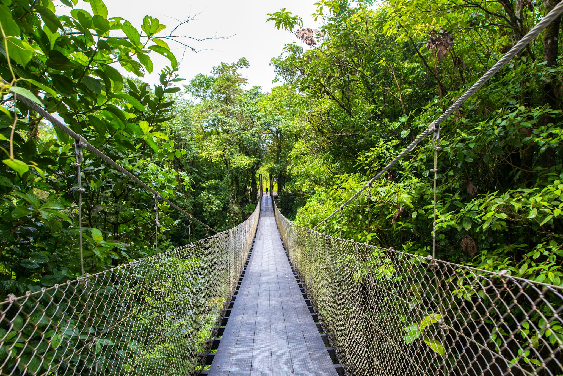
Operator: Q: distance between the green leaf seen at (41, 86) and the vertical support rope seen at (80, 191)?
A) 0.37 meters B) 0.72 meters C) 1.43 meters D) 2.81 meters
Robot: B)
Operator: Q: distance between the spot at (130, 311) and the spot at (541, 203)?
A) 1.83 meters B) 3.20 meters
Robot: B)
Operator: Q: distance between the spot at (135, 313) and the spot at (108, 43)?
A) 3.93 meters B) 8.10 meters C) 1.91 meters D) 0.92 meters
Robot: C)
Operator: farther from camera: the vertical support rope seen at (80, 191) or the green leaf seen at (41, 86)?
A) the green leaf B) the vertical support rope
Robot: B)
